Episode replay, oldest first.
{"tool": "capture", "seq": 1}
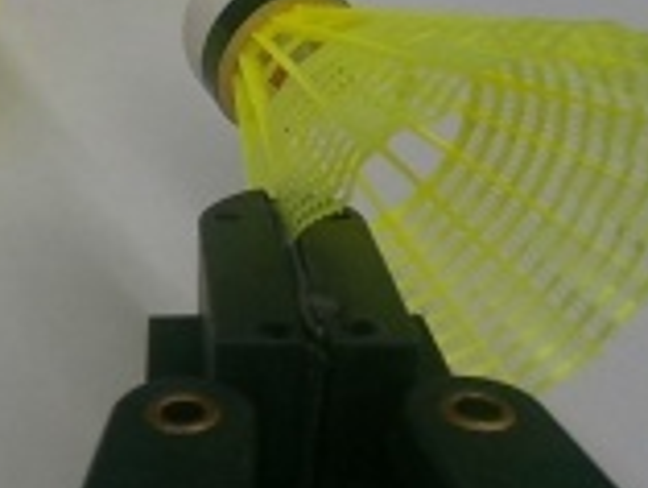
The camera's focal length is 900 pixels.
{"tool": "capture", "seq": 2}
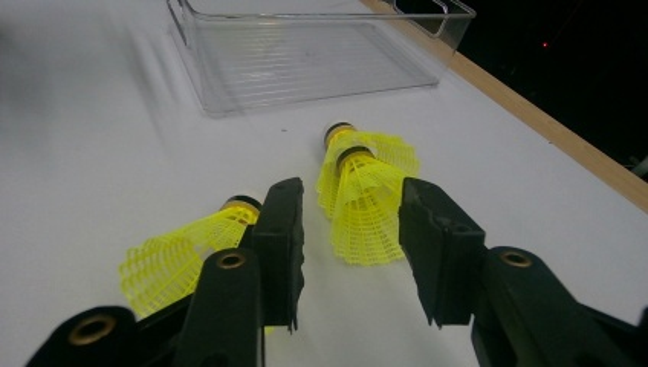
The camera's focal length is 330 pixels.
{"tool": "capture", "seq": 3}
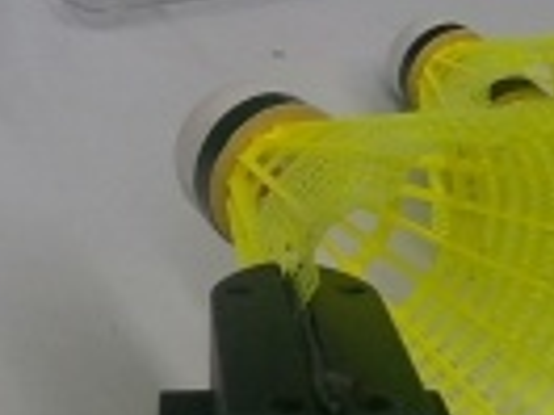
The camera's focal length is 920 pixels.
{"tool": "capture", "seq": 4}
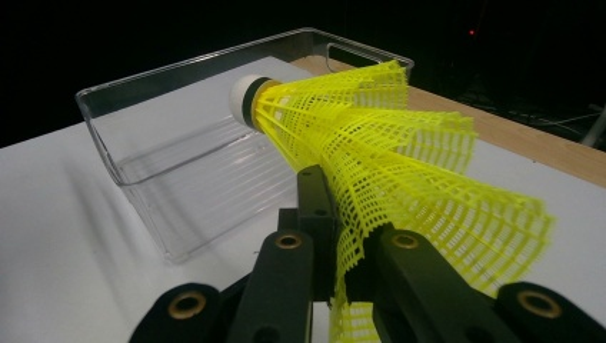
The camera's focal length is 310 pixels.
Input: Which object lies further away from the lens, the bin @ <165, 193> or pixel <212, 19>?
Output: pixel <212, 19>
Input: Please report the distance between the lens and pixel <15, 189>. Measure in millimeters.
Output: 287 mm
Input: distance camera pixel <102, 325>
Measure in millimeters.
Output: 189 mm
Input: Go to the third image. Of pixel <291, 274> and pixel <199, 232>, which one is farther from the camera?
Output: pixel <199, 232>
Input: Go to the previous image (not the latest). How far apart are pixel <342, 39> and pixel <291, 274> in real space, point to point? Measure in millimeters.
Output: 194 mm
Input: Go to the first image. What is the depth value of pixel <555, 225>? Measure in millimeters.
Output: 130 mm
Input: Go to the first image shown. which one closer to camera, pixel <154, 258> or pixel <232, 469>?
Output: pixel <232, 469>
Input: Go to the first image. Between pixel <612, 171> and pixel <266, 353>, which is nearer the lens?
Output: pixel <266, 353>
